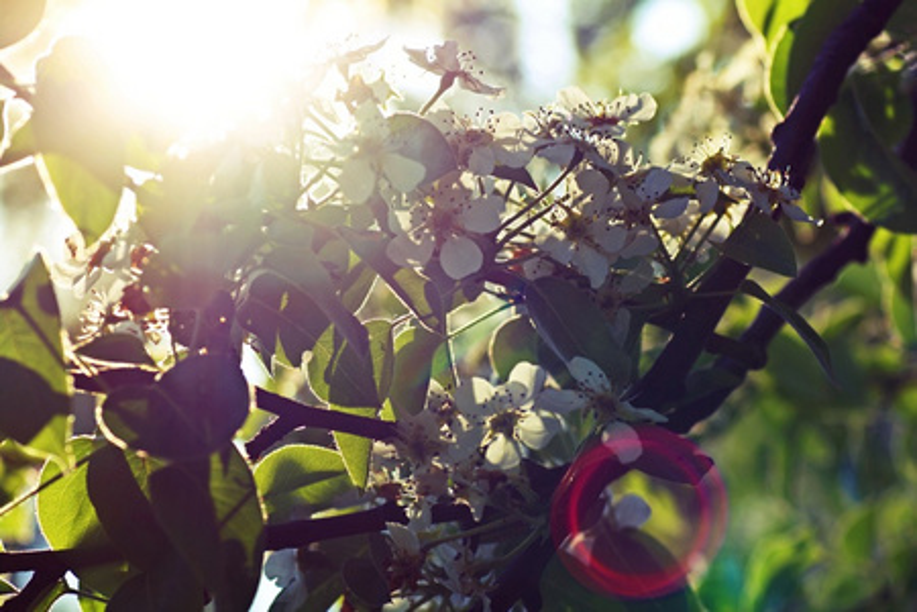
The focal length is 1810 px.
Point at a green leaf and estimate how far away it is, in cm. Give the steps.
Position in the image: (80, 133)
Edge pixels: (64, 39), (96, 239)
Apparent size = √((96 - 64)² + (239 - 39)²) = 203 px
Physical size ≈ 5.4 cm
Distance from the camera = focal length · physical size / apparent size = 1810 · 5.4 / 203 = 48.1 cm
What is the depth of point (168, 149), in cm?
49.0
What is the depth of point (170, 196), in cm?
48.6
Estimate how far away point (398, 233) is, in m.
0.519
